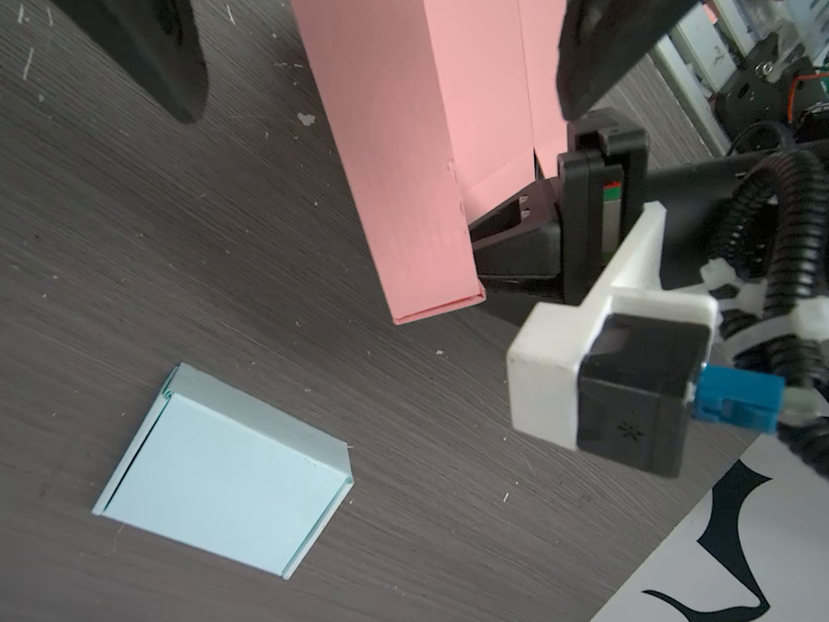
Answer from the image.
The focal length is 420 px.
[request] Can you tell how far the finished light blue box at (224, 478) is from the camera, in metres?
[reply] 0.301
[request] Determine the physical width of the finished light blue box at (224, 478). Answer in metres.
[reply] 0.155
